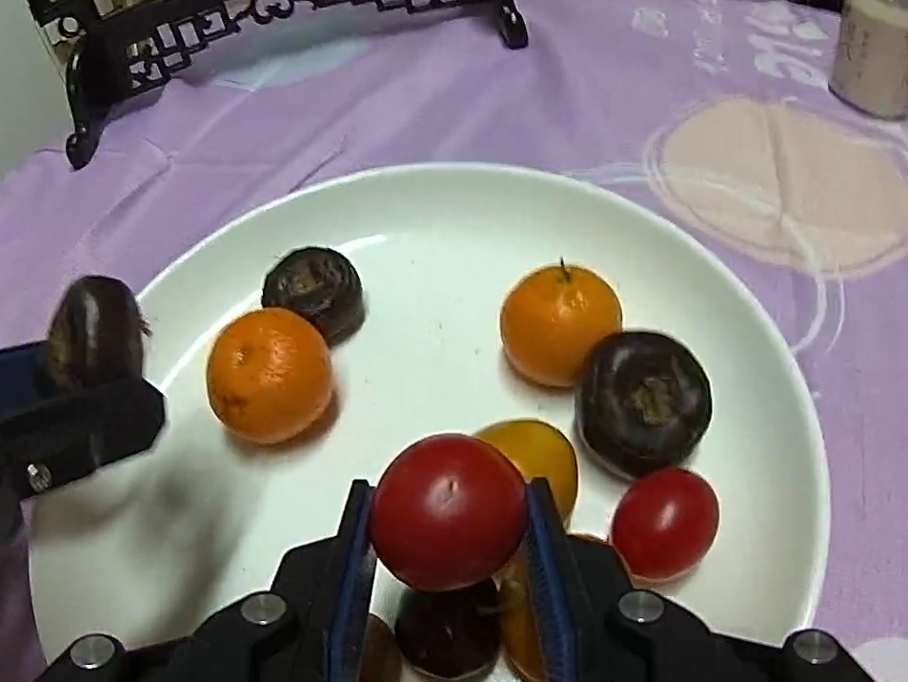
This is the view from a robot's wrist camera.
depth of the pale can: 27 cm
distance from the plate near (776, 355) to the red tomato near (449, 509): 12 cm
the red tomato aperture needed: 3 cm
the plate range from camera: 16 cm
